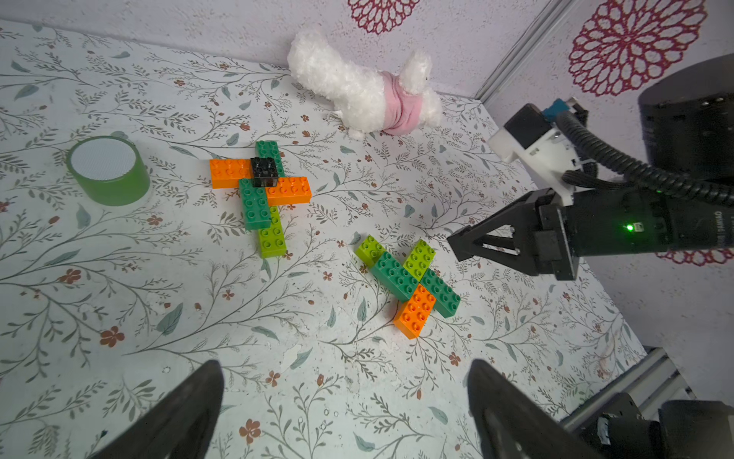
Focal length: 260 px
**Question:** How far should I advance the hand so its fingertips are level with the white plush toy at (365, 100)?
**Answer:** ~432 millimeters

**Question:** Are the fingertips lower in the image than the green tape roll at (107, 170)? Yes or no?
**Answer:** yes

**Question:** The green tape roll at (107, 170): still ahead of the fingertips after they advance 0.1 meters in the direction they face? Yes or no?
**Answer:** yes

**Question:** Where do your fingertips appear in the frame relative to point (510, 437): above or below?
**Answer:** above

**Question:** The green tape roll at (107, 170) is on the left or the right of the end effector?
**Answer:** left

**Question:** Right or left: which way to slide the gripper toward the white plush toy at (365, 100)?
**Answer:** right

